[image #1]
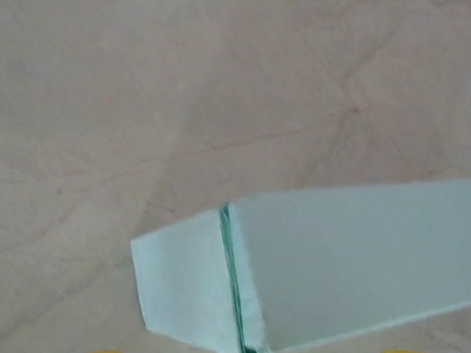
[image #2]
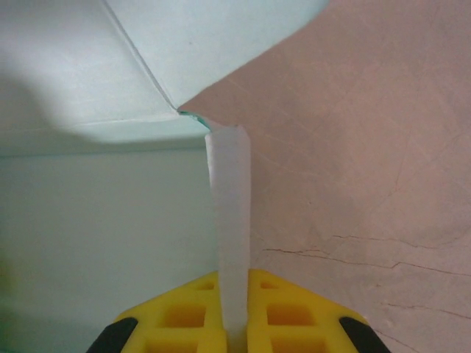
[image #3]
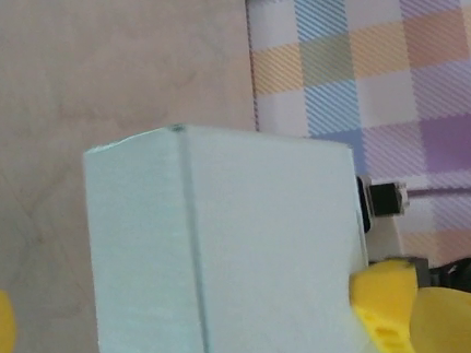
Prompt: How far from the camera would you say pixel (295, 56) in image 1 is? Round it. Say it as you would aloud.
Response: twenty-seven centimetres

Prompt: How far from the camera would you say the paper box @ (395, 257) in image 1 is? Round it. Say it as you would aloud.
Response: thirteen centimetres

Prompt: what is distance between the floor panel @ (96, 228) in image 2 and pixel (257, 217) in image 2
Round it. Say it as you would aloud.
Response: eight centimetres

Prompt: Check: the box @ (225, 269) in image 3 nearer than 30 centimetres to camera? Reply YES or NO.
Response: YES

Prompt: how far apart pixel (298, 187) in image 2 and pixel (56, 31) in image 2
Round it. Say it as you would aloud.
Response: thirteen centimetres

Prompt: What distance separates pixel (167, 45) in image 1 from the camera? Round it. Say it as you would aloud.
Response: twenty-three centimetres

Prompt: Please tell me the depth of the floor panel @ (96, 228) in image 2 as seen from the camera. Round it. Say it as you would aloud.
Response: fourteen centimetres

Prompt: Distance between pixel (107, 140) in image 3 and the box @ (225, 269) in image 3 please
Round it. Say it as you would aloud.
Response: twenty-one centimetres

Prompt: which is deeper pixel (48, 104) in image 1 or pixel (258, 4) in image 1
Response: pixel (258, 4) in image 1

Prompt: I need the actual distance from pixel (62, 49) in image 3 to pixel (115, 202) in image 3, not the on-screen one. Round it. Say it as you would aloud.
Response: nineteen centimetres

